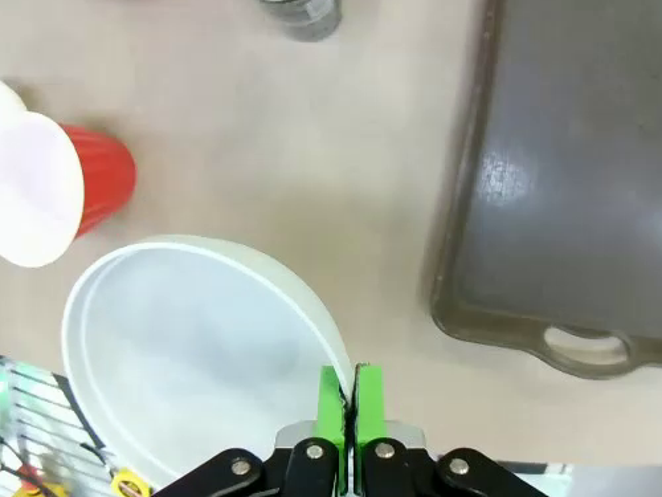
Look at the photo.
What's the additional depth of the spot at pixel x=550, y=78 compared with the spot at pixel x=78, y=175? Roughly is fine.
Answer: ~6cm
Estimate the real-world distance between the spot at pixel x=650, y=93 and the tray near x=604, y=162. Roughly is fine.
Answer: ~7cm
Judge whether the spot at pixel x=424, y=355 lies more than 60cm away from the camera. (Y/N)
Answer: N
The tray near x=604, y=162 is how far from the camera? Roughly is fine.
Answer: ~33cm
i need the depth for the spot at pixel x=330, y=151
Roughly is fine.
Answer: ~35cm
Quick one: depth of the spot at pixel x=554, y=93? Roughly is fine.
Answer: ~32cm
